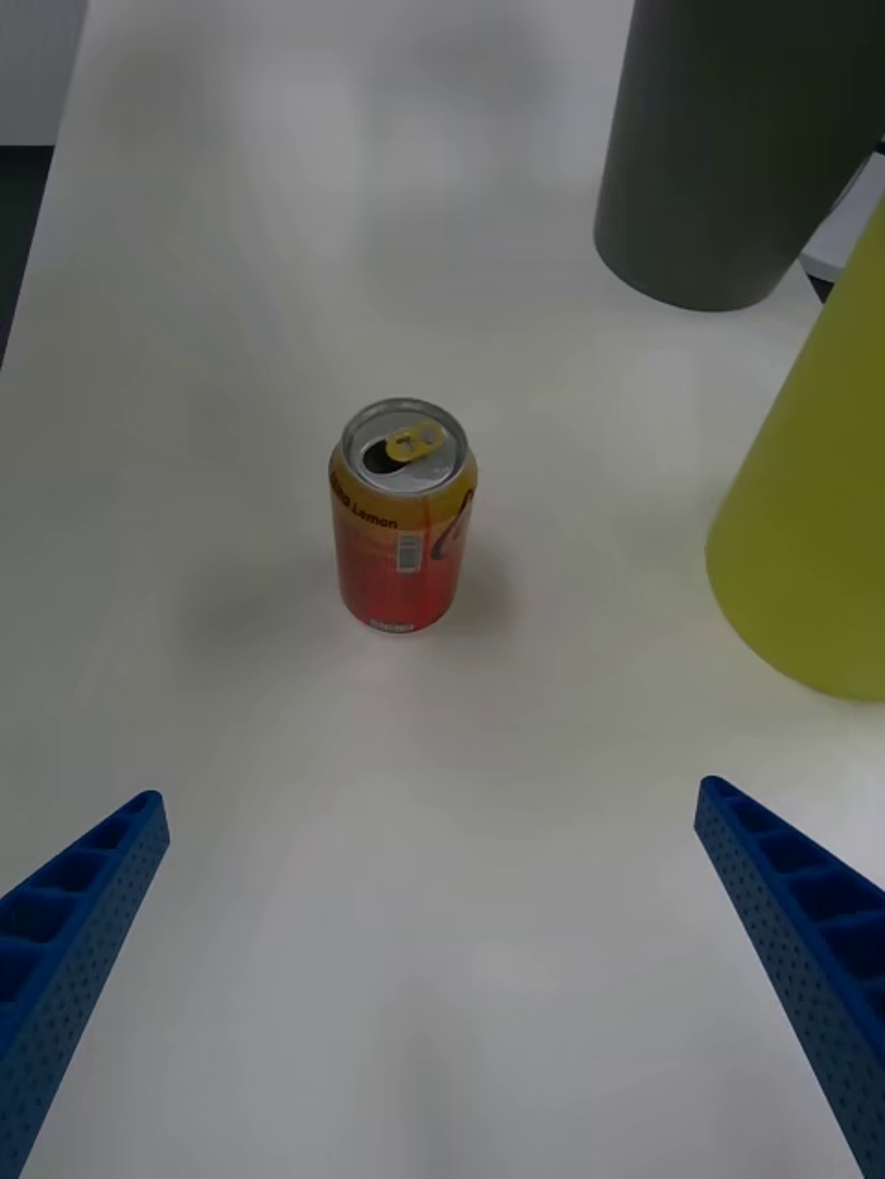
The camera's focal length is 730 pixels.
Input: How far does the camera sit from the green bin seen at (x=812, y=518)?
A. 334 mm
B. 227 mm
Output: A
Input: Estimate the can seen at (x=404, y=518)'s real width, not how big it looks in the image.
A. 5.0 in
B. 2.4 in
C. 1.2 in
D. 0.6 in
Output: B
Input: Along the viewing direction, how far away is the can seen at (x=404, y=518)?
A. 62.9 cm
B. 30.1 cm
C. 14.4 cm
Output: B
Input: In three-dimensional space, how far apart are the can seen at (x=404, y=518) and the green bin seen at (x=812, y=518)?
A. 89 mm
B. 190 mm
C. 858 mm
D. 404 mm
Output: B
